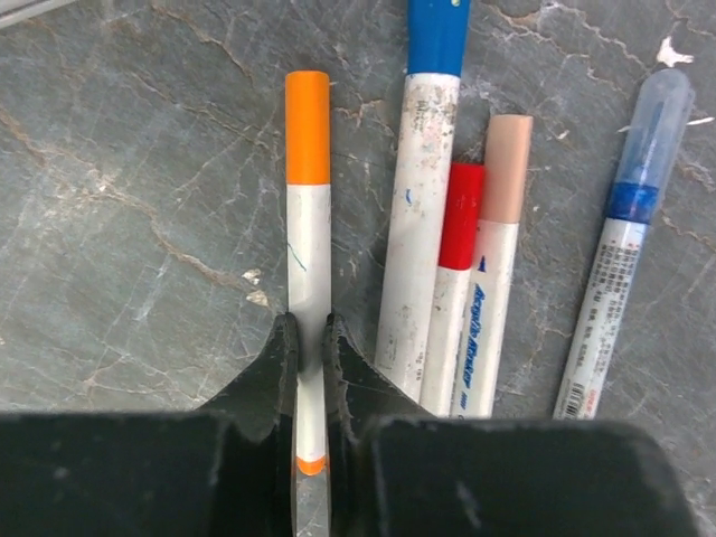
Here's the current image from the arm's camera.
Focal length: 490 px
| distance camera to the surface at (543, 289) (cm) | 16.2 |
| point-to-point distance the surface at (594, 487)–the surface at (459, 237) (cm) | 11.4 |
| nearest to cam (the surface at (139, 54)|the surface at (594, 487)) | surface at (594, 487) |
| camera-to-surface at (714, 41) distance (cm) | 15.1 |
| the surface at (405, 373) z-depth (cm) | 14.6 |
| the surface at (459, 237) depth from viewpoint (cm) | 14.3 |
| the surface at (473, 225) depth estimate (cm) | 14.4 |
